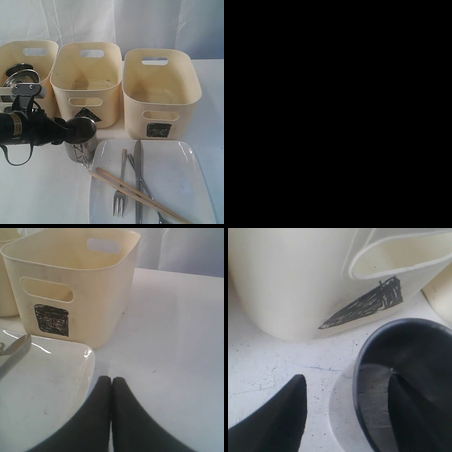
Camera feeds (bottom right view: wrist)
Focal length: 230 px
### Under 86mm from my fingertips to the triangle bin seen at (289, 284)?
Yes.

